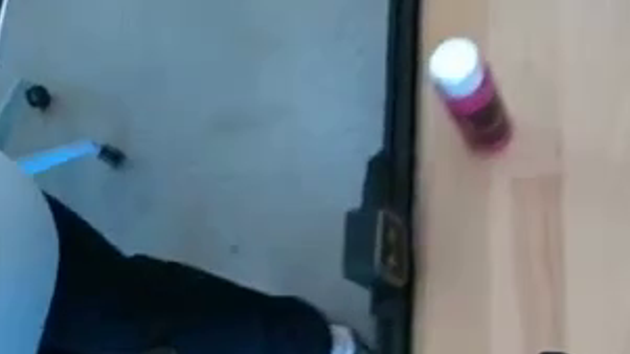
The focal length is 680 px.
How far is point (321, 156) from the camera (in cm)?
153.6
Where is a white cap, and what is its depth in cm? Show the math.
Pixel: (457, 61)
Edge pixels: (456, 38), (456, 97)
Span in pixels = 97 - 38 = 59 px
Physical span: about 3.3 cm
Distance = focal length * physical span / span in pixels = 680 * 3.3 / 59 = 38.0 cm
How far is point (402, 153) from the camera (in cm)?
49.7
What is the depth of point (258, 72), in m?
1.678
